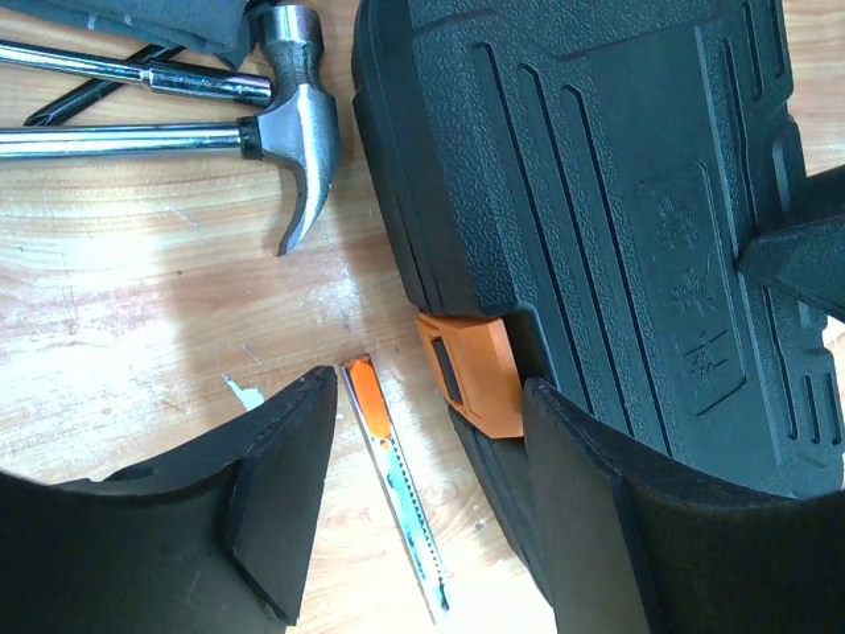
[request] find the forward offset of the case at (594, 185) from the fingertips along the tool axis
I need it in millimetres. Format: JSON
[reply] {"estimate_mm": 39}
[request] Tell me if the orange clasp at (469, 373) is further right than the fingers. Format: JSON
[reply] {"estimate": true}
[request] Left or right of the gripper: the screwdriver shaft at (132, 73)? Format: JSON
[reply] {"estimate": "left"}
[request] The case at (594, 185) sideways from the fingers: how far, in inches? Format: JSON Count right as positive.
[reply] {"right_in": 1.8}
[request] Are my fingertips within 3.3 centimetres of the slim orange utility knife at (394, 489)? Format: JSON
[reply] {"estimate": false}
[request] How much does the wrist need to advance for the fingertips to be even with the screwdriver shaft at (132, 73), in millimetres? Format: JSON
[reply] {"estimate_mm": 62}
